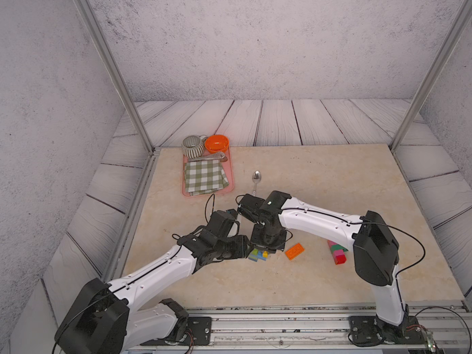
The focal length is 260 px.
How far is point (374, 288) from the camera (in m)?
0.567
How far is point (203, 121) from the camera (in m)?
1.169
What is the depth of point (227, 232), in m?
0.692
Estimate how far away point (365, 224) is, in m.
0.523
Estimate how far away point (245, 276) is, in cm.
85.2
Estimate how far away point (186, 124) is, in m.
1.176
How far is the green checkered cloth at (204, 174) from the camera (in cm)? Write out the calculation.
Actual size ≈ 17.5 cm
Edge pixels: (184, 178), (225, 171)
Apparent size = sqrt((225 - 184)^2 + (178 - 171)^2) = 42 px
Depth = focal length * actual size / apparent size = 260 * 17.5 / 42 = 108.3 cm
